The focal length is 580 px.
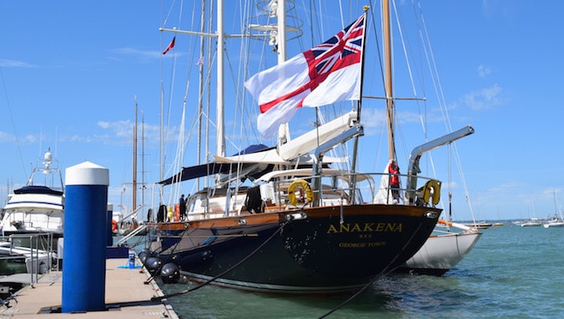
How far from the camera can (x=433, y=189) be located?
44.6 ft

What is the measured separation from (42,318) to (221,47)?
1744 centimetres

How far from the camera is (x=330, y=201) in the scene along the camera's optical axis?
1412 cm

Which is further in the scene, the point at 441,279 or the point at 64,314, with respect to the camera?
the point at 441,279

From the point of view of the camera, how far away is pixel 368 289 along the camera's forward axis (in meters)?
15.7

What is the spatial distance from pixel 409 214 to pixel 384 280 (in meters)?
6.81

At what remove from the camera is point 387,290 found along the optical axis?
16719 mm

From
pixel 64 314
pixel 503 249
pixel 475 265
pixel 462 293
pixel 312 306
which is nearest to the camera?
pixel 64 314

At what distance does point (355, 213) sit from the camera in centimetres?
1208

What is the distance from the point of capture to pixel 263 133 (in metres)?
14.0

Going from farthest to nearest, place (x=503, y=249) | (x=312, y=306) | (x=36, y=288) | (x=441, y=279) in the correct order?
(x=503, y=249)
(x=441, y=279)
(x=312, y=306)
(x=36, y=288)

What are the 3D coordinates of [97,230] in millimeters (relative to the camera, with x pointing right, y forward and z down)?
(-2625, 8195, 1007)

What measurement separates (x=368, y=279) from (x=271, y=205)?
293 centimetres

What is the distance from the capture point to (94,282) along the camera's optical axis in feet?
26.9

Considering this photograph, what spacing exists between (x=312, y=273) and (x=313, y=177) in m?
2.28

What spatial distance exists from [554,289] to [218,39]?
15638 millimetres

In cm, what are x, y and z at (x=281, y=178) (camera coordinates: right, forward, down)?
(-2, 1588, 53)

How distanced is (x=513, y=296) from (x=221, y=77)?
1340cm

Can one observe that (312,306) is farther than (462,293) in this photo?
No

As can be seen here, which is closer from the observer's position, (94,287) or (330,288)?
(94,287)

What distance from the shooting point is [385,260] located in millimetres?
13141

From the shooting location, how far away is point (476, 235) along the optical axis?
61.7 ft

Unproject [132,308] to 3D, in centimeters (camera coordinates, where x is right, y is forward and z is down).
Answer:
(-224, 865, 224)
